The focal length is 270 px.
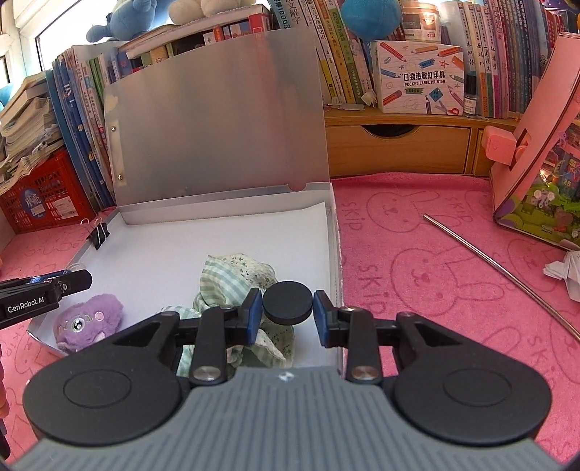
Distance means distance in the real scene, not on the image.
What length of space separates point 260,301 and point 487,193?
13.20 inches

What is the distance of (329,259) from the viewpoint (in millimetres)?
239

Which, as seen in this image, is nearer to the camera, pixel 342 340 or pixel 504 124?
pixel 342 340

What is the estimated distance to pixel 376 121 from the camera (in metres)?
0.301

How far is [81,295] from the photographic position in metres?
0.239

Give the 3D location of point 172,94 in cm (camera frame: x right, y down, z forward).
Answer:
(-14.8, -17.6, 29.6)

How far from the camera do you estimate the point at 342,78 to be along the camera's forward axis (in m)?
0.330

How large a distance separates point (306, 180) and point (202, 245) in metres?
0.137

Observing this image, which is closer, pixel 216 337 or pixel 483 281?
pixel 216 337

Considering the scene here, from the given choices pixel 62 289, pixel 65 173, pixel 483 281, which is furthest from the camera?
pixel 65 173

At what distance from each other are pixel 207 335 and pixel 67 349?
188 mm

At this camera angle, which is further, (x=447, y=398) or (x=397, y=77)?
(x=397, y=77)

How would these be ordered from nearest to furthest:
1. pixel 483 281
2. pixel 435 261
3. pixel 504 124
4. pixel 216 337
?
pixel 216 337
pixel 483 281
pixel 435 261
pixel 504 124

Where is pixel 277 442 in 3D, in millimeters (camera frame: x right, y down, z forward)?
(-2, 38, 37)

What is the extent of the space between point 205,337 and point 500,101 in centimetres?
44.1

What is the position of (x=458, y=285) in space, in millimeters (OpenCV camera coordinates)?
(148, 48, 196)

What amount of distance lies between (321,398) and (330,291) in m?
0.163

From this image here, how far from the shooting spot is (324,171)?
0.296m

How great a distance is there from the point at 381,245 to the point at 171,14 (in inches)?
16.76

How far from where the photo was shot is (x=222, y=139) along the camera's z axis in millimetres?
308

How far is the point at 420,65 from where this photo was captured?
25.3 centimetres

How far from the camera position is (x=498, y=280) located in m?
0.188

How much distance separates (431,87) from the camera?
0.876ft
